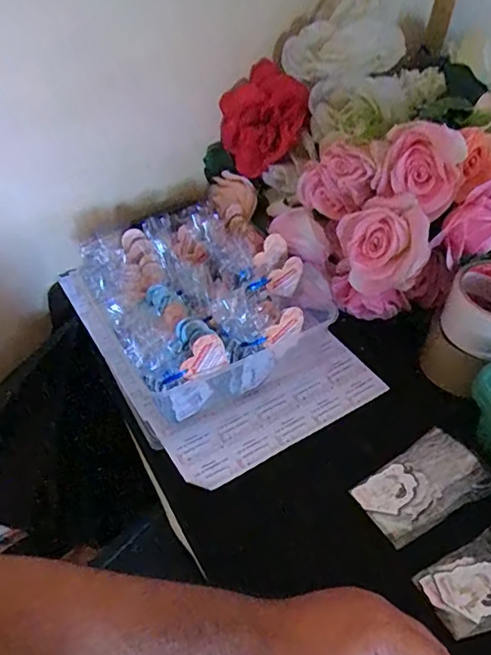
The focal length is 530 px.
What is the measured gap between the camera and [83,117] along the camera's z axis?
0.59 metres

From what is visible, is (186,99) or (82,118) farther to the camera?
(186,99)

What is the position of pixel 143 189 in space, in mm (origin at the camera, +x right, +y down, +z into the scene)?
(-148, -201, 799)

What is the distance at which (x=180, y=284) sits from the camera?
54.1 centimetres

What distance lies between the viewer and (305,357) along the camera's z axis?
0.55 m

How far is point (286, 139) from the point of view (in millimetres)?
587

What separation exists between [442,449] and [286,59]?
0.43m

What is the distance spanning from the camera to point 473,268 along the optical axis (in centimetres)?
50.0

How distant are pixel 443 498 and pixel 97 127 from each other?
1.771 ft

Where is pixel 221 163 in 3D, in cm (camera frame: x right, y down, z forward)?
(-2.8, -19.2, 63.6)

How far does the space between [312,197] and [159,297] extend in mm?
183

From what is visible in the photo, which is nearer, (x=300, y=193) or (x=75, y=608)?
(x=75, y=608)

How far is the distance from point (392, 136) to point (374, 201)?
55 mm

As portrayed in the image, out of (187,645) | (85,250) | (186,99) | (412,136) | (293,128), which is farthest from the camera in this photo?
(186,99)

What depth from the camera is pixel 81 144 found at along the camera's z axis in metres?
0.63

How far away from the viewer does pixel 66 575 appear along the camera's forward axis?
0.34 meters

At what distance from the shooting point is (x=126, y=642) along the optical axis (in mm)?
310

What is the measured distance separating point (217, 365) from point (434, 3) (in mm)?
546

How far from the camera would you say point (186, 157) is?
0.80 m

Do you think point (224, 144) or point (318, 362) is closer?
point (318, 362)

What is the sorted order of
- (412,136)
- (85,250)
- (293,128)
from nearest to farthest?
1. (412,136)
2. (85,250)
3. (293,128)

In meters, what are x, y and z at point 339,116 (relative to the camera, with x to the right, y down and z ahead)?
(0.097, -0.215, 0.554)

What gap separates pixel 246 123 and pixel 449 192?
24.3 centimetres
